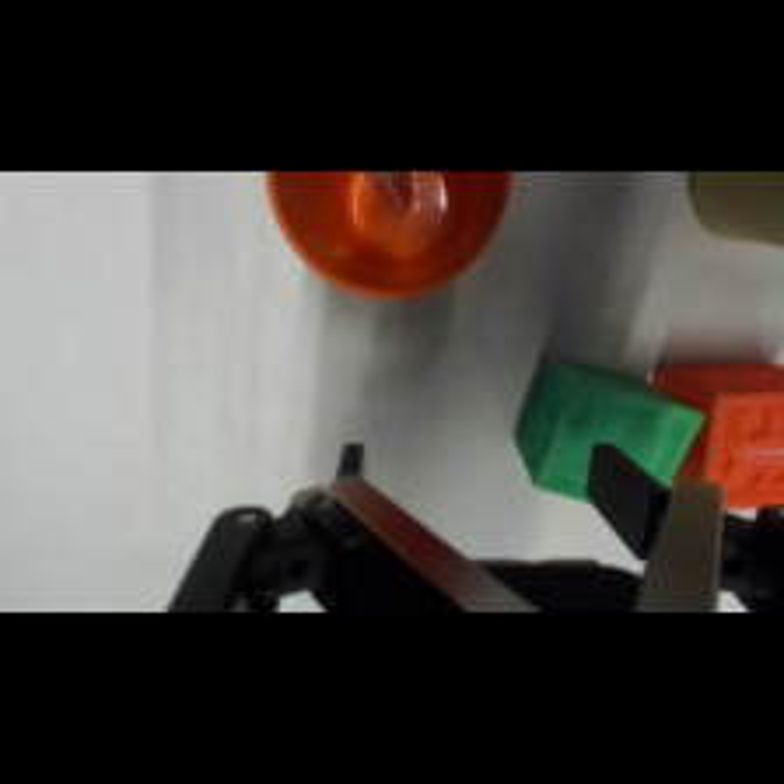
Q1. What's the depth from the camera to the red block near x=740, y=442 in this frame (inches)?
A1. 7.1 inches

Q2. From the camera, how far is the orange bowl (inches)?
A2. 7.6 inches

